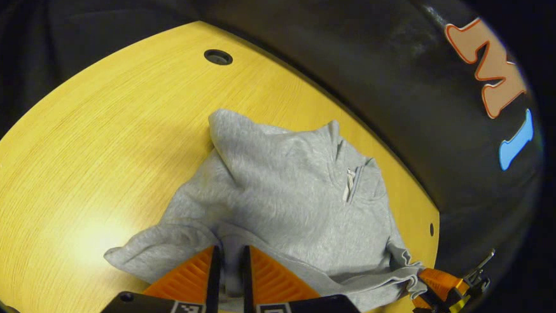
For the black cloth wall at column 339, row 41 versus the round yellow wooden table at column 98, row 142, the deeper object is the black cloth wall.
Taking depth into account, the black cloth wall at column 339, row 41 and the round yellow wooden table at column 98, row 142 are forty centimetres apart.
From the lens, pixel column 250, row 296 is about eight centimetres away.
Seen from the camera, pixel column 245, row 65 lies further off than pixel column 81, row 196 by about twenty-three centimetres.
